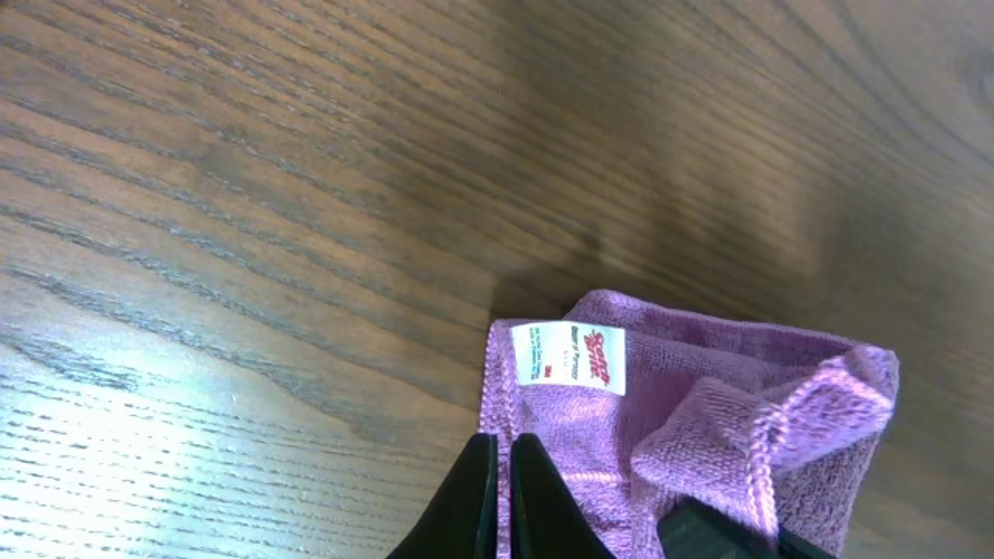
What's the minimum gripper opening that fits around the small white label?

0.8 inches

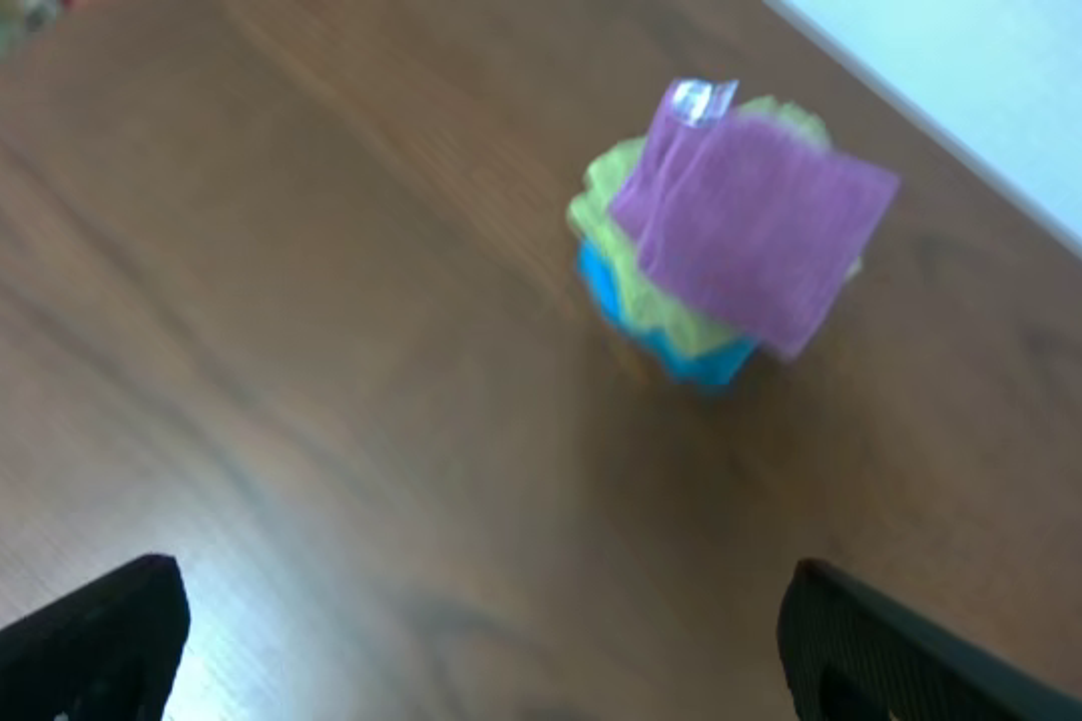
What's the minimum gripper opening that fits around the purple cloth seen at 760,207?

5.1 inches

